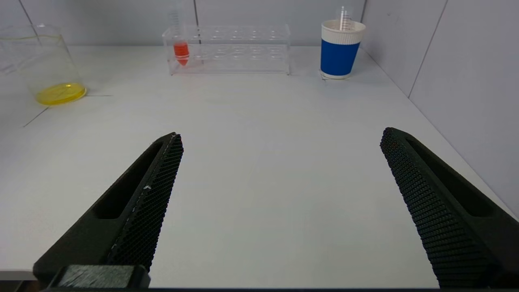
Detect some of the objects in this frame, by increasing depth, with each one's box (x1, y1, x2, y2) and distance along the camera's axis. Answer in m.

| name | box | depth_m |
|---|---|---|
| clear beaker | [0, 24, 86, 105] | 0.379 |
| blue paper cup | [320, 19, 366, 79] | 0.457 |
| clear plastic tube | [336, 6, 353, 31] | 0.496 |
| clear plastic tube | [167, 3, 189, 66] | 0.500 |
| clear test tube rack | [162, 25, 290, 75] | 0.561 |

